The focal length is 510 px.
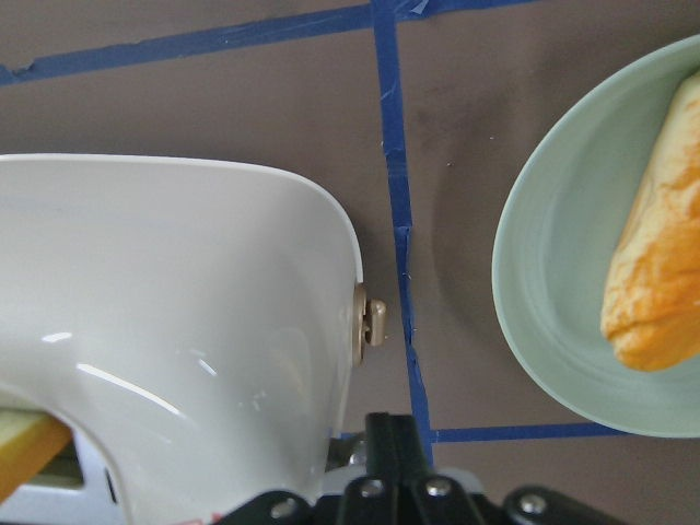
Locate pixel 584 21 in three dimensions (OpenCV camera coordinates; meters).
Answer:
(0.100, -0.104, 0.221)

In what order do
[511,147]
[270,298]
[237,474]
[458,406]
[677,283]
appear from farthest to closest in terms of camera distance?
[458,406], [511,147], [677,283], [270,298], [237,474]

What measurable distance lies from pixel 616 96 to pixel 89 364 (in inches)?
8.86

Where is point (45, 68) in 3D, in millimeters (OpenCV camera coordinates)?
(-156, -96, 252)

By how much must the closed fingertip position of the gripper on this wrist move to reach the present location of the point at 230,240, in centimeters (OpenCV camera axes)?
(-5.4, -6.7, 1.2)

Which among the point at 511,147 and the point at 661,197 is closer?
the point at 661,197

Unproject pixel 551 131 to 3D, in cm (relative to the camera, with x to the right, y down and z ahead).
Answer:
(8.4, -5.5, 21.8)

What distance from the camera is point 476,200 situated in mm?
256

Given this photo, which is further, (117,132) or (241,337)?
(117,132)

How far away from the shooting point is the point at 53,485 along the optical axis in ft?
0.449

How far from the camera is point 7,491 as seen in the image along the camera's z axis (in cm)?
12.3

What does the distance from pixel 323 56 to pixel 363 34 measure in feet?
0.069

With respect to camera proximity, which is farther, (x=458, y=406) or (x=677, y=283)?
(x=458, y=406)

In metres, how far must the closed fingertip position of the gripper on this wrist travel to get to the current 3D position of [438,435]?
0.166

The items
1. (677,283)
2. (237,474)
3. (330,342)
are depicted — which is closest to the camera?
(237,474)

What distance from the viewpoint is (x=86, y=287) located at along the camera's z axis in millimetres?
133

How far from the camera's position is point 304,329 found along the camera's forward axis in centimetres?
17.2

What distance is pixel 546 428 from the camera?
0.994 feet

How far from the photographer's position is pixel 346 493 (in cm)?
11.3

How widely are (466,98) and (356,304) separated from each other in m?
0.110

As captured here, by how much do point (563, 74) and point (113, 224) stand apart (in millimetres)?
200

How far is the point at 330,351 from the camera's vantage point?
0.192 m

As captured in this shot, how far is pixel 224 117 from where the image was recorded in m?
0.252

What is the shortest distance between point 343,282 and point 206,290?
0.095 metres

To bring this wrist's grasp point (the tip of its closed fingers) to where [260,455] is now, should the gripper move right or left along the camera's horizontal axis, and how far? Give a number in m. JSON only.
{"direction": "left", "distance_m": 0.036}

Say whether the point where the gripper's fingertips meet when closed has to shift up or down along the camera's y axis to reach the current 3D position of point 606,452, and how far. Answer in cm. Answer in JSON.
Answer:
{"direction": "down", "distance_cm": 5.7}

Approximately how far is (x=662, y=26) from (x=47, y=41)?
0.287 metres
